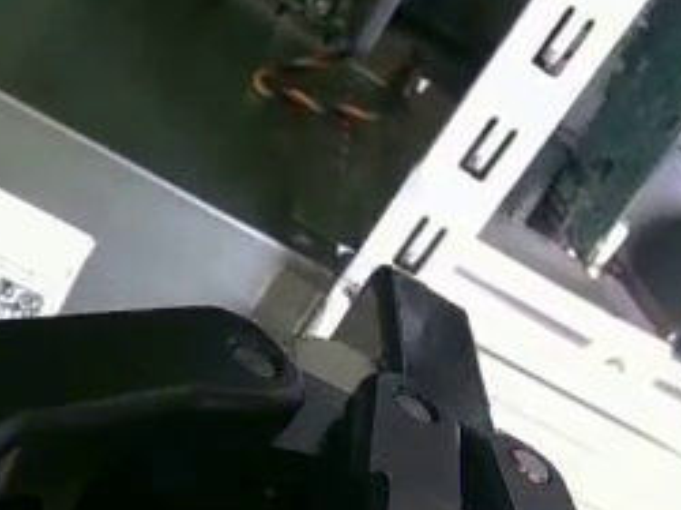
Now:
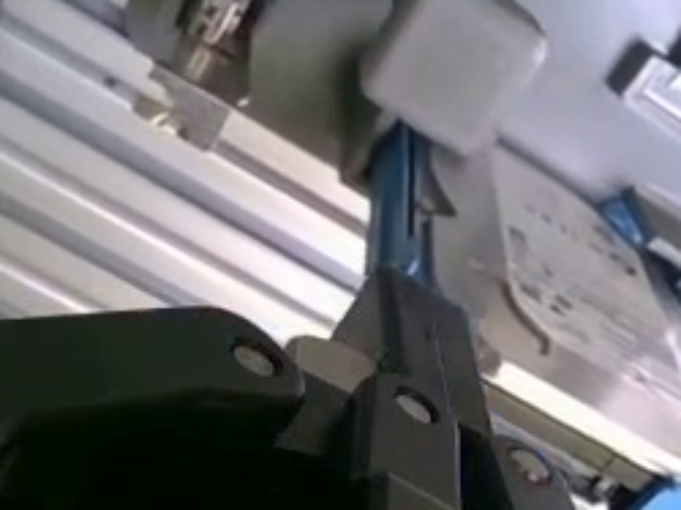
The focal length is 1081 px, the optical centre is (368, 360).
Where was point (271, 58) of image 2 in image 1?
hidden
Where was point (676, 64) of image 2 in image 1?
out of view
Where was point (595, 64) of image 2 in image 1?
out of view
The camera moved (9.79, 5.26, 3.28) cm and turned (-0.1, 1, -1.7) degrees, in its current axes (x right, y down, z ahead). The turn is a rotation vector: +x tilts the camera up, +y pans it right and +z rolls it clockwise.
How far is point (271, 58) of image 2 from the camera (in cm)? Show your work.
Same point in image 1: hidden, so can't triangulate
Depth ≈ 34.5 cm
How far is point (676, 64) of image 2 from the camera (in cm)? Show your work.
Same point in image 1: out of view, so can't triangulate
Depth ≈ 34.1 cm
